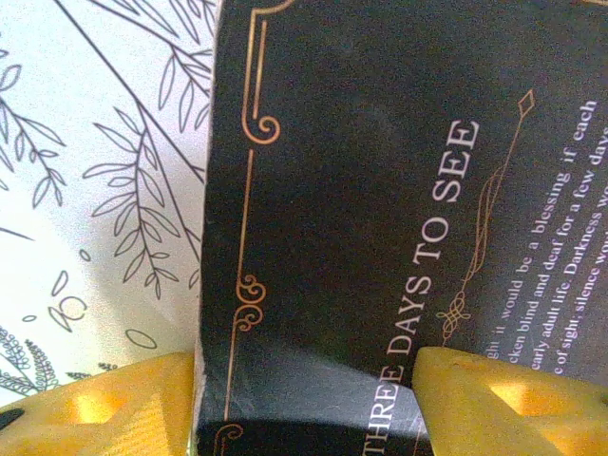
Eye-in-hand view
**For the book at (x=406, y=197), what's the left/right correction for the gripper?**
1.9 centimetres right

